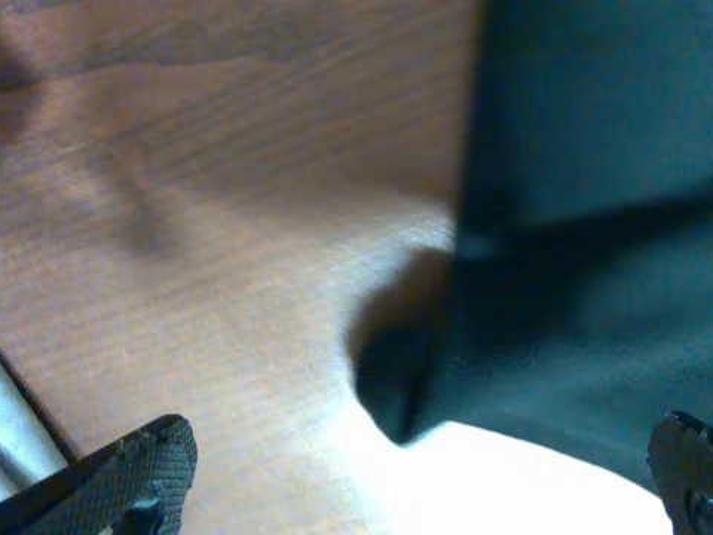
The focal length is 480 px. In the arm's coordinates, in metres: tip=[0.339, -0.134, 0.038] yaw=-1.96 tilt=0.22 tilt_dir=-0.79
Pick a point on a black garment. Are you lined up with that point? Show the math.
Black garment: pixel (675, 283)
Going straight down, the gripper lands at: (406, 338)
Error right in the picture ≈ 0.081 m
Error up in the picture ≈ 0.016 m
Picture right, in the arm's axes = (cos(yaw), sin(yaw)) = (cos(-1.96), sin(-1.96)) = (-0.379, -0.925)
Picture up, in the arm's axes = (-sin(yaw), cos(yaw)) = (0.925, -0.379)
Move = error right × picture right + error up × picture up = 0.081 × (-0.379, -0.925) + 0.016 × (0.925, -0.379) = (-0.016, -0.081) m
New position = tip + move = (0.339, -0.134) + (-0.016, -0.081) = (0.323, -0.215) m
Distance to move = √((-0.016)² + (-0.081)²) = 0.083 m
Lined up (within 0.02 m)? 0.083 ≥ 0.02, so no
